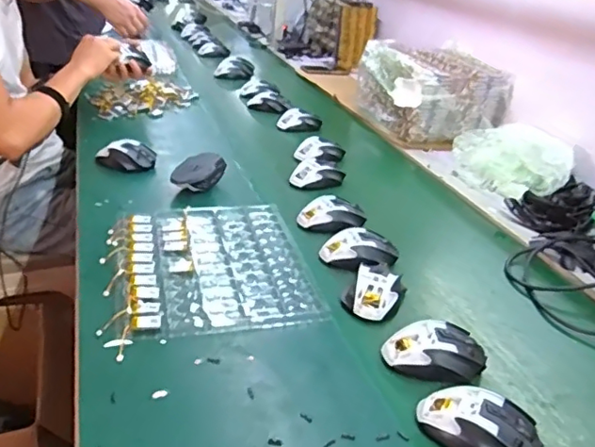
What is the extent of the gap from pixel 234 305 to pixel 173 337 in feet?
0.325

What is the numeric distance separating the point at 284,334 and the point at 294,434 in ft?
0.490

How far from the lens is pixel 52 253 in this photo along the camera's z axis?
4.111 feet

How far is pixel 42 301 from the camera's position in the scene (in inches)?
48.48

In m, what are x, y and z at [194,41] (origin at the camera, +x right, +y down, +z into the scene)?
(-0.390, -0.689, 2.139)

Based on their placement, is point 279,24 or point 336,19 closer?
point 336,19

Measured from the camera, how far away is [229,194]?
3.279 ft

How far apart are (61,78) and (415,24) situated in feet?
3.776

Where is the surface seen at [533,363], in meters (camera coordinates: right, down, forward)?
(0.287, 0.170, 0.689)

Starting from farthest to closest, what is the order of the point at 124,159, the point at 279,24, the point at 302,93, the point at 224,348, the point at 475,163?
the point at 279,24
the point at 302,93
the point at 475,163
the point at 124,159
the point at 224,348

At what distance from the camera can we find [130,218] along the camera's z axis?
0.869 m

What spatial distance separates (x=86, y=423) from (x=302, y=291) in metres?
0.313

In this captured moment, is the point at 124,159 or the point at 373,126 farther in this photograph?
the point at 373,126

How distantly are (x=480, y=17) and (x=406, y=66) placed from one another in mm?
453

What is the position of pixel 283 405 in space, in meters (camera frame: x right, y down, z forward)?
(-0.014, 0.182, 0.568)

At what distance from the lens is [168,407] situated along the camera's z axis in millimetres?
554

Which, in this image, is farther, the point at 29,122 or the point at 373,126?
the point at 373,126

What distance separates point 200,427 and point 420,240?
37.10 inches

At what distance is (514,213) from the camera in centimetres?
102.3

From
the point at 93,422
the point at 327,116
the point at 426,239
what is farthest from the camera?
the point at 327,116

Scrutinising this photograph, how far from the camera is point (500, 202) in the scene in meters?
1.063

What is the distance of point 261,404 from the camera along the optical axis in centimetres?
56.9

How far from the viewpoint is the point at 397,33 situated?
1878mm
